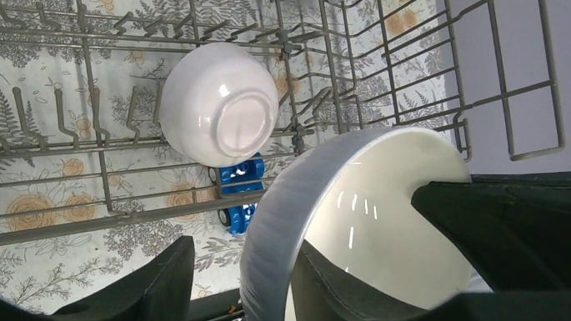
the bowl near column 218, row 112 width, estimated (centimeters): 9.8
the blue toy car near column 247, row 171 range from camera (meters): 0.406
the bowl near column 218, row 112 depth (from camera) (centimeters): 28.2
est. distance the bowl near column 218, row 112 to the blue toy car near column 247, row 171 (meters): 0.131
